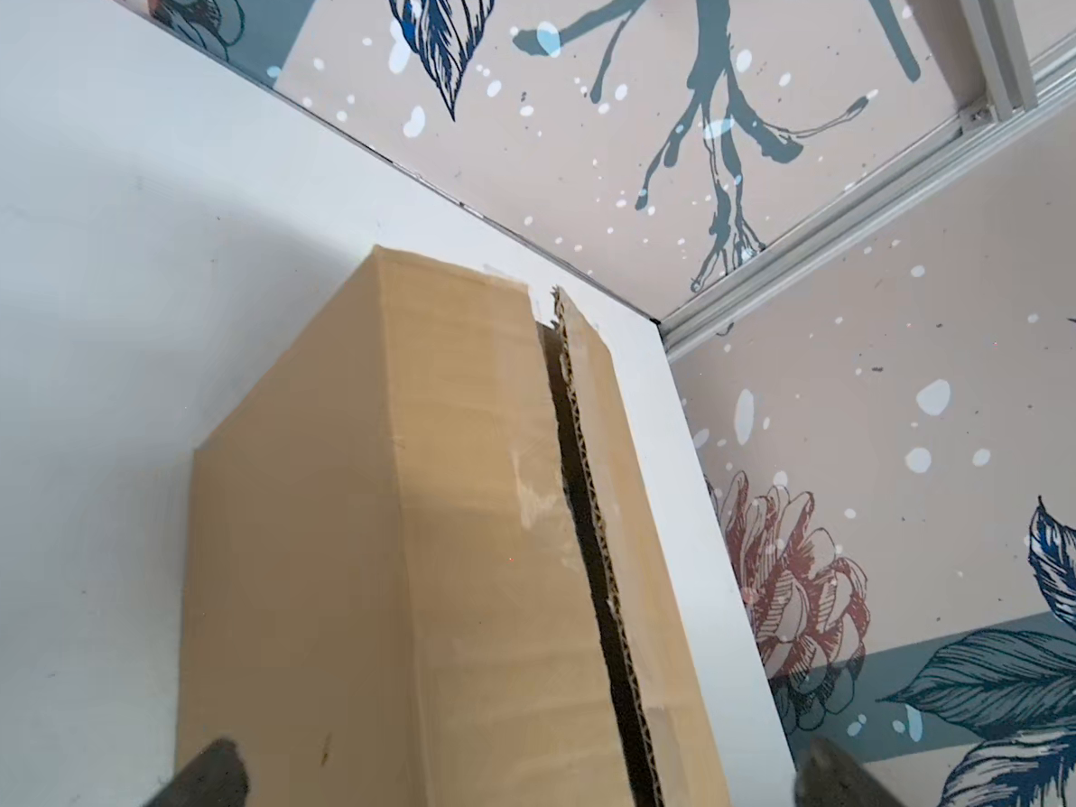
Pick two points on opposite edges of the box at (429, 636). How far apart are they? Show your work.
Physical size ≈ 20.0 cm
Edge pixels: (180, 686), (670, 588)
Size in the image = sqrt((670 - 180)^2 + (686 - 588)^2) = 500 px
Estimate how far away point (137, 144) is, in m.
0.356
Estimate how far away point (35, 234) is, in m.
0.294
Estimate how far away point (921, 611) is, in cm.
58.4
